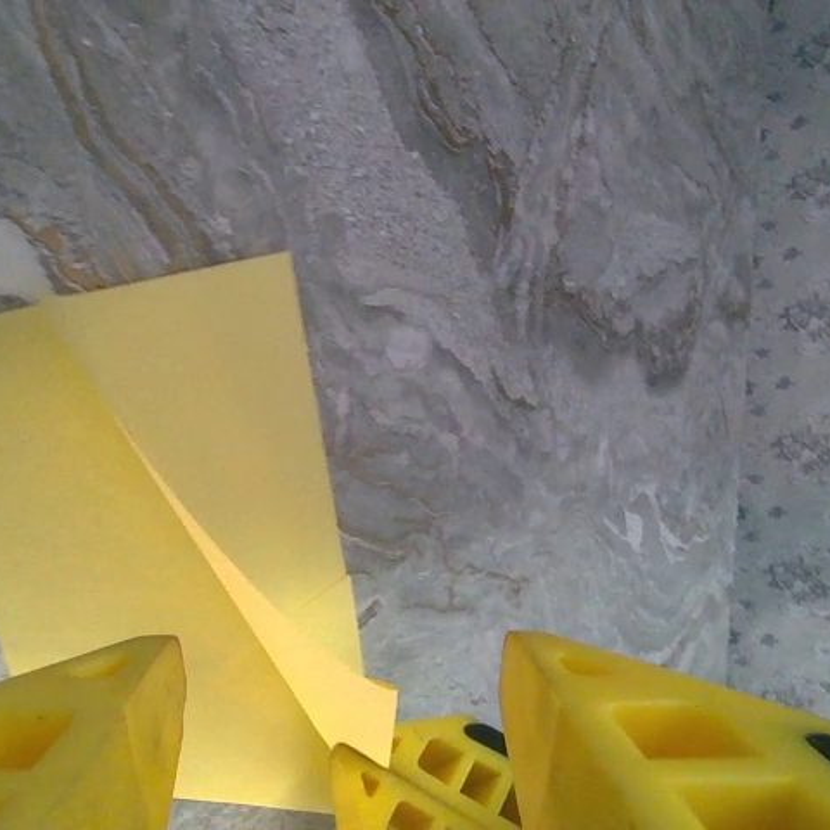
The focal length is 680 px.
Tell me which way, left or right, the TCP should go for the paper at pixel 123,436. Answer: left
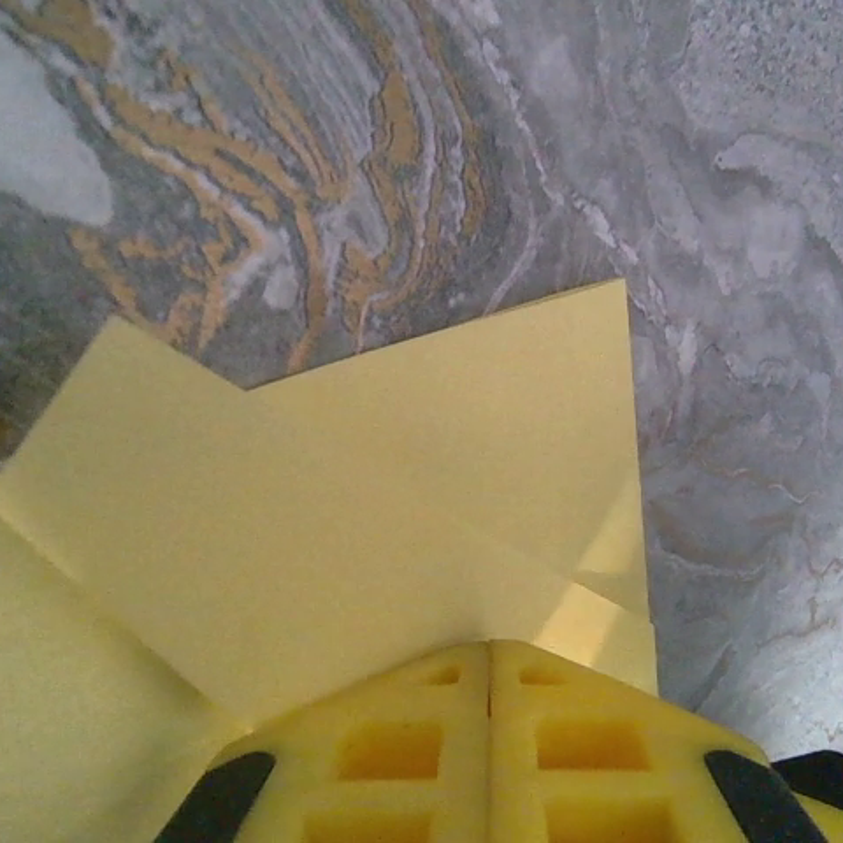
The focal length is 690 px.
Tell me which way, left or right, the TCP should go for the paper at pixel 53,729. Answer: left
